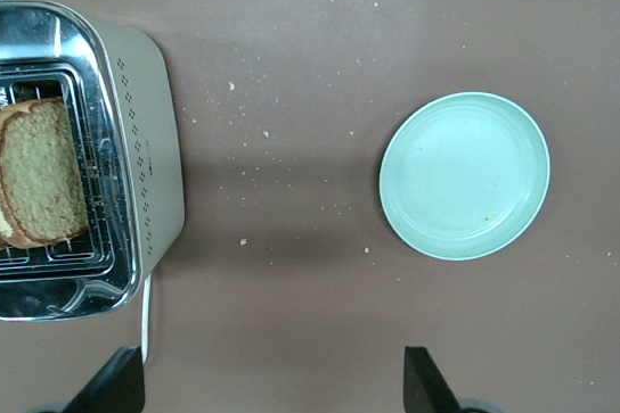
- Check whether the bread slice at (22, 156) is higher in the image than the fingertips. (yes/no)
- Yes.
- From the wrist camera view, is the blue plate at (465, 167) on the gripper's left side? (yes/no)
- No.
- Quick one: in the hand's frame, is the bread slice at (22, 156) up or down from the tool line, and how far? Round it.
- Up: 7 cm.
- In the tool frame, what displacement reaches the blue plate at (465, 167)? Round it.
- Right: 20 cm, then up: 6 cm, then forward: 37 cm.
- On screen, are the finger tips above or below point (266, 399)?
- Above.
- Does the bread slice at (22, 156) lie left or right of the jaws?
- Left.
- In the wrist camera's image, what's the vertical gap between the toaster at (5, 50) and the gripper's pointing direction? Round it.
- Up: 15 cm.
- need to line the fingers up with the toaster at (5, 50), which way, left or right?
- Left.
